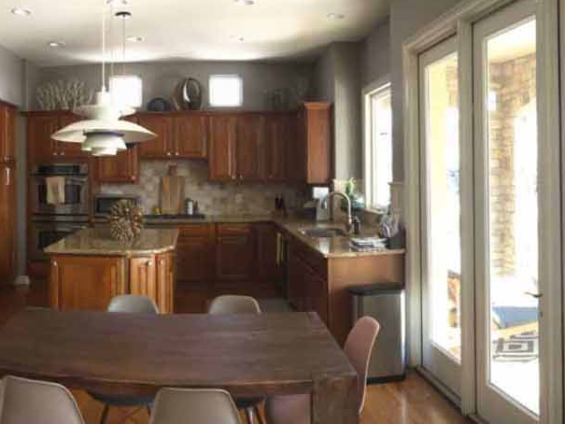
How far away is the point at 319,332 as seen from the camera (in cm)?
280

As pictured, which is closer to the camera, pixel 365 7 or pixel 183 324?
pixel 183 324

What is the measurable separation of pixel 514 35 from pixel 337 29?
11.8ft

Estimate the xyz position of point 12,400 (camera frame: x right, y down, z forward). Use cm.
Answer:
(-85, 60, 225)

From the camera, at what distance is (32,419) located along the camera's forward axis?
2.22 metres

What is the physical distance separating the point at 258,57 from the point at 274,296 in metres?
2.79

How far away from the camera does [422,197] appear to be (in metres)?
4.22

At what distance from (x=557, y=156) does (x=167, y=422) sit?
1.77m

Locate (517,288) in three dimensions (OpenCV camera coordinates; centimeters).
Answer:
(113, 36, 323)

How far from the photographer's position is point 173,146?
8290 millimetres

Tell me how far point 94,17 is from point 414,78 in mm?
3160

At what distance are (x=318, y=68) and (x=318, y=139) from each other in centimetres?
110

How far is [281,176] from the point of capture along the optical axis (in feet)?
27.1

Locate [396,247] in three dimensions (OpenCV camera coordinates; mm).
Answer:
(777, 234, 4587)

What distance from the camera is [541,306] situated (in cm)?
284

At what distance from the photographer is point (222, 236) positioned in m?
8.18

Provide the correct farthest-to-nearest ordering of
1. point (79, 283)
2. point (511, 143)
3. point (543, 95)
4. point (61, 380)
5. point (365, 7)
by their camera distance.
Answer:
point (365, 7) → point (79, 283) → point (511, 143) → point (543, 95) → point (61, 380)

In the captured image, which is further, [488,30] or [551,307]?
[488,30]

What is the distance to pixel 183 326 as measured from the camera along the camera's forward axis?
9.74ft

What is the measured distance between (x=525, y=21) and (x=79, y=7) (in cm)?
401

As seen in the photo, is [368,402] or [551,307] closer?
[551,307]

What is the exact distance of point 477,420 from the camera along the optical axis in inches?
139

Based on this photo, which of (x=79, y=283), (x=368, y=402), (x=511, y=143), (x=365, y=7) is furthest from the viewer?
(x=365, y=7)
